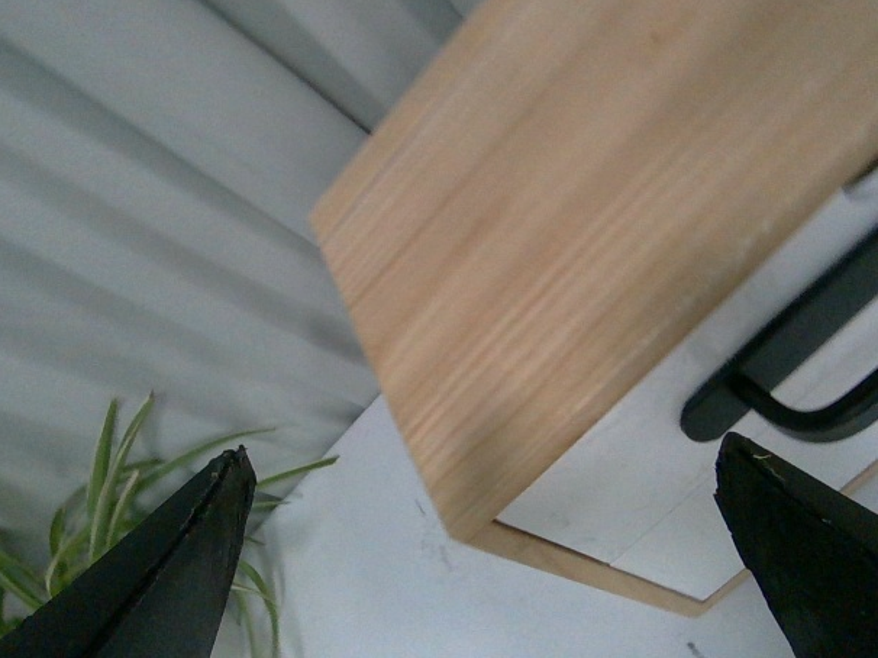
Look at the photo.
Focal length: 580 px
Aligning the TCP with the handle at 783,377 requires a shift to the right.
The approach depth from the fingertips to the handle at 783,377 is about 7 centimetres.
